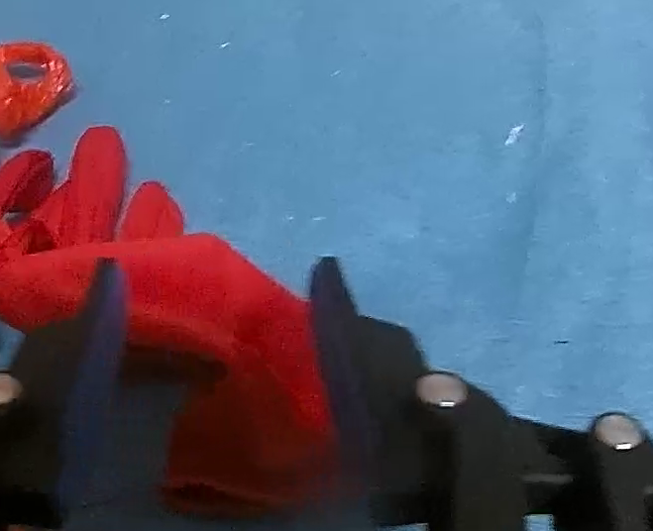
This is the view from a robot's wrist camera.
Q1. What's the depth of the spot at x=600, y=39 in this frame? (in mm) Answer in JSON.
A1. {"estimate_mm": 255}

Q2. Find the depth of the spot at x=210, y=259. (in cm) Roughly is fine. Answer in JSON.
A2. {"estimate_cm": 15}

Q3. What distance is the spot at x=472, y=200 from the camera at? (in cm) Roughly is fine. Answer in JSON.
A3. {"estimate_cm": 21}

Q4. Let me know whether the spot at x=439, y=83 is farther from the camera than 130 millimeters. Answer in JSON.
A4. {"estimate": true}

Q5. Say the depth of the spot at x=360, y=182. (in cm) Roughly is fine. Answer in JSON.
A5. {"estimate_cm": 21}

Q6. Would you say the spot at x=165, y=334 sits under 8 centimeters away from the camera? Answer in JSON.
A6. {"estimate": false}

